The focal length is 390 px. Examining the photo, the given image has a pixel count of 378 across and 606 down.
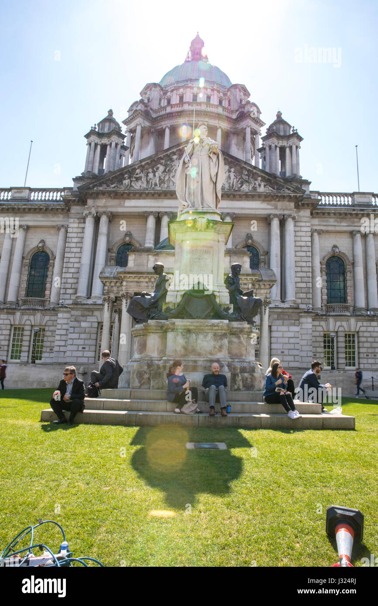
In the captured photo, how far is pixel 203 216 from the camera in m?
11.4

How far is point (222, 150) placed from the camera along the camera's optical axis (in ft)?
176

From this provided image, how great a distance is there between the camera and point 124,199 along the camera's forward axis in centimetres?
3925

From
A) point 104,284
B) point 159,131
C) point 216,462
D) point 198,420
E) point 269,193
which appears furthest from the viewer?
point 159,131

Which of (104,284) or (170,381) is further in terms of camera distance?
(104,284)

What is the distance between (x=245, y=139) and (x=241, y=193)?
2269 centimetres

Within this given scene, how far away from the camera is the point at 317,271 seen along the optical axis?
40531mm

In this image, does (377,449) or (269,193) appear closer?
(377,449)

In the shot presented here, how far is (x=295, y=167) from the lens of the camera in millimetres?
43625

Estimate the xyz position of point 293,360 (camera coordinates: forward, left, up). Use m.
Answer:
(34.09, -9.04, -5.02)

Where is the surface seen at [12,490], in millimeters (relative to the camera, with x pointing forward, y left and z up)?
(4316, 1936, -2061)

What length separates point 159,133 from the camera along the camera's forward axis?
58.8 m

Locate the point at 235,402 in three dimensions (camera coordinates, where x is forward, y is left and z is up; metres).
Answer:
(8.68, -1.03, -2.21)

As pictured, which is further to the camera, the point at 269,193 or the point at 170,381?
the point at 269,193

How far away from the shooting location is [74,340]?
36250mm

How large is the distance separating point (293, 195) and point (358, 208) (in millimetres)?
8438

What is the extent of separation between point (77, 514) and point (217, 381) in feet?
15.9

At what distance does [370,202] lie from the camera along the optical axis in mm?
42125

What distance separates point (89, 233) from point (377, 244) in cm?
3012

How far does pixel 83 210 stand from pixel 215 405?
36.5 m

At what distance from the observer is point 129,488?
446 centimetres

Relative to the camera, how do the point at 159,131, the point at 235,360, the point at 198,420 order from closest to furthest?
the point at 198,420
the point at 235,360
the point at 159,131

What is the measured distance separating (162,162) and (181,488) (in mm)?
38712
